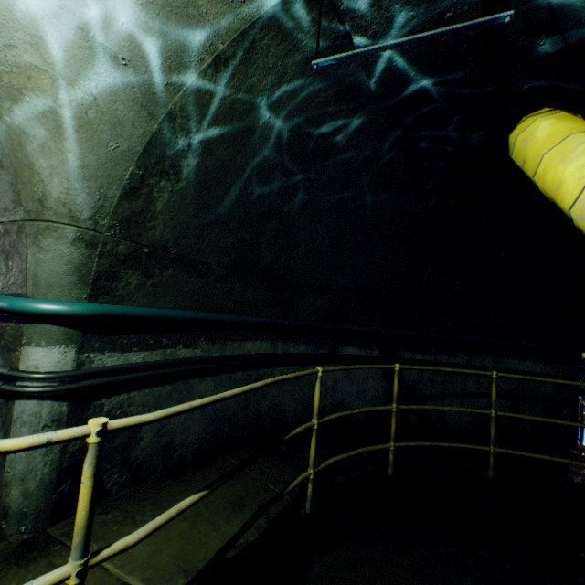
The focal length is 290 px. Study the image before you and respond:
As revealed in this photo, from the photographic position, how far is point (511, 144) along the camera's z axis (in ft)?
7.72

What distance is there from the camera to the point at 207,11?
1.84 meters

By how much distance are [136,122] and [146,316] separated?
1562mm

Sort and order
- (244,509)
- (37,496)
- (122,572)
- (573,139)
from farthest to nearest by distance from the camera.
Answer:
1. (244,509)
2. (37,496)
3. (122,572)
4. (573,139)

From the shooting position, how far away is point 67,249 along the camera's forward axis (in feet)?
7.06

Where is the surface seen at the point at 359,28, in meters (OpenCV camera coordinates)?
(0.47, -1.83, 2.03)

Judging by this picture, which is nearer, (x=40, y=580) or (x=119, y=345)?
(x=40, y=580)

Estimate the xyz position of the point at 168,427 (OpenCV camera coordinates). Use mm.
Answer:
(-1321, 1438, 3119)

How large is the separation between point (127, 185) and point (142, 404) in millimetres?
2005

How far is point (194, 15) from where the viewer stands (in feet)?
6.00

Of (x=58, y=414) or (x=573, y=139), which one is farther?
(x=58, y=414)

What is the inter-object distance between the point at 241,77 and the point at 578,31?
7.47ft

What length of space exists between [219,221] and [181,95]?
126 cm

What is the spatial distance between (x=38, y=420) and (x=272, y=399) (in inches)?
112

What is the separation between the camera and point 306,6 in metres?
1.97

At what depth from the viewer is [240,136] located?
8.94 ft

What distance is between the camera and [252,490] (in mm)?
2871

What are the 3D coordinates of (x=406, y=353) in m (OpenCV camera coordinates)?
(2.08, 1.11, 5.35)

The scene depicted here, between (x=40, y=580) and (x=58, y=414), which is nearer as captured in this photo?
(x=40, y=580)

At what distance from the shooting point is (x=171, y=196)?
8.73ft

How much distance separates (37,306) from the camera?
6.63 feet

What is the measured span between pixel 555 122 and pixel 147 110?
2.83 metres

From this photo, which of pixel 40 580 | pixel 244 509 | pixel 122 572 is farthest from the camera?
pixel 244 509
